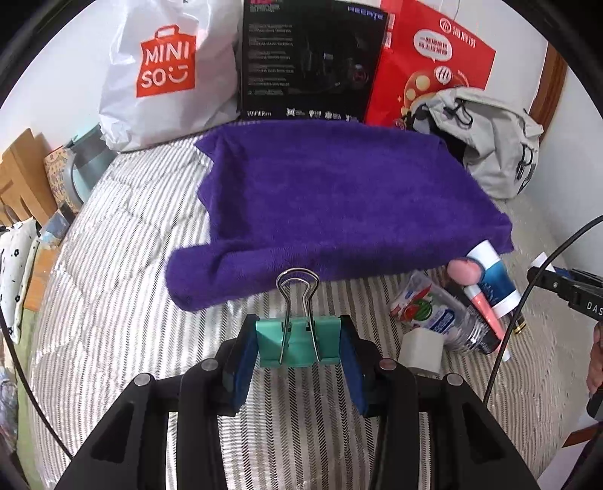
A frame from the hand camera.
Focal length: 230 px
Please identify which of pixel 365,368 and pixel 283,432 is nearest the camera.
pixel 365,368
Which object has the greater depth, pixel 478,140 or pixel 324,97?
pixel 324,97
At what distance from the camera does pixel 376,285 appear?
18.1 centimetres
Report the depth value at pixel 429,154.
29.6 centimetres
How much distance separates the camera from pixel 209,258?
13.4 centimetres
